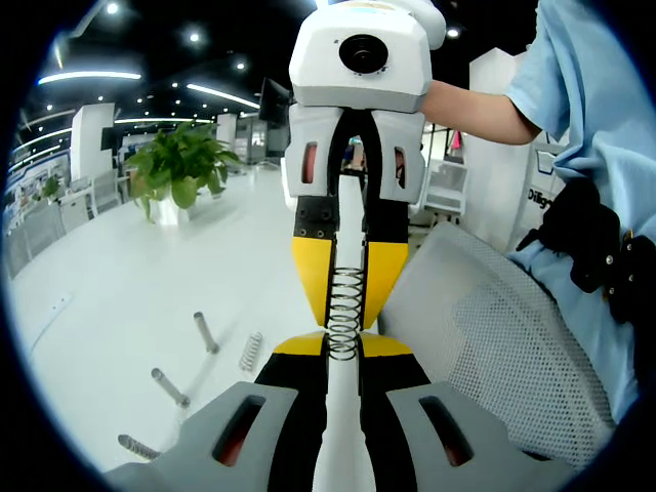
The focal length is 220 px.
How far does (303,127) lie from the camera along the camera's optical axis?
0.113m

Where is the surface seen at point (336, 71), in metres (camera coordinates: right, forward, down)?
(0.000, 0.086, -0.084)

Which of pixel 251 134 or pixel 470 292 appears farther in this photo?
pixel 251 134

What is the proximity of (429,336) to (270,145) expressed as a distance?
6433mm

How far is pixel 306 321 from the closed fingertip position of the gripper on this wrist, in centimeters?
17.4

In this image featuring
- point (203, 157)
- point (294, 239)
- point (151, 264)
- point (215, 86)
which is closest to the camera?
point (294, 239)

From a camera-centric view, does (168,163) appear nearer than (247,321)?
No

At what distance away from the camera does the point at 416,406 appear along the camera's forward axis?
46 millimetres

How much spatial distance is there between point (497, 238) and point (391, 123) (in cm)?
190.3

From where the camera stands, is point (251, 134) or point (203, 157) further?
point (251, 134)

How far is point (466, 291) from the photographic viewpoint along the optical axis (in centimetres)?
20.3

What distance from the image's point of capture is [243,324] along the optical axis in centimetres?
25.1

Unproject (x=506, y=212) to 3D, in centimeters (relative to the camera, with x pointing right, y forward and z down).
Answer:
(136.7, 135.6, -21.1)

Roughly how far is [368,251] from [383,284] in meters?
0.018

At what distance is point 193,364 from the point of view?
0.574ft

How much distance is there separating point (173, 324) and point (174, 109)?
20.871ft

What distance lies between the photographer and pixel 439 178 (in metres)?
1.989

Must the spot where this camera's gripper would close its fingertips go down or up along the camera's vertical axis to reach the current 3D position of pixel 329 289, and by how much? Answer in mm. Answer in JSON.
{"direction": "up", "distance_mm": 33}

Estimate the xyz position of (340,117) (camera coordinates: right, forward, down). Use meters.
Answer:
(0.002, 0.114, -0.071)

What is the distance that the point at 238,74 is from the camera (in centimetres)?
323.6

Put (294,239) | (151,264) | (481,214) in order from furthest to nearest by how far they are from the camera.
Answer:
(481,214) > (151,264) > (294,239)

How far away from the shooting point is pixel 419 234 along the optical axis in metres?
2.621

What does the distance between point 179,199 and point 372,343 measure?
576 millimetres

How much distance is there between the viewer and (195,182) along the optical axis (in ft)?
1.541

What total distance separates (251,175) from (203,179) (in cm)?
94.5

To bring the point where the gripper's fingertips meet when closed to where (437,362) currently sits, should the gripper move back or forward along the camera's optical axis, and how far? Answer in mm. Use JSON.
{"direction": "forward", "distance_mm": 77}

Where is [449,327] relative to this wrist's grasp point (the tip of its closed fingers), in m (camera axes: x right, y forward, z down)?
(0.120, 0.087, 0.039)
